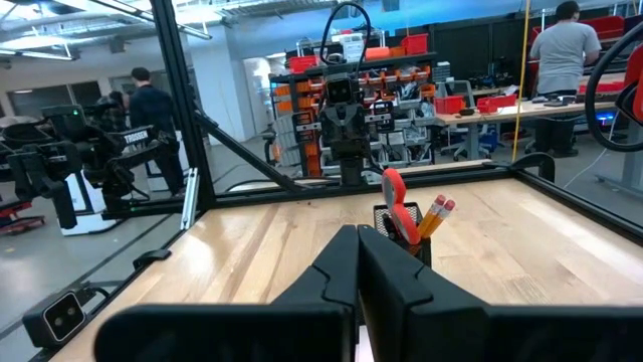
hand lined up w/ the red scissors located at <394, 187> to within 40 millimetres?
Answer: No
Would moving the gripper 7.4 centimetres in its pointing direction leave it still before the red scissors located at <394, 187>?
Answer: Yes
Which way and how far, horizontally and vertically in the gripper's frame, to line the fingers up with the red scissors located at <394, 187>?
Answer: Right 52 millimetres and down 51 millimetres
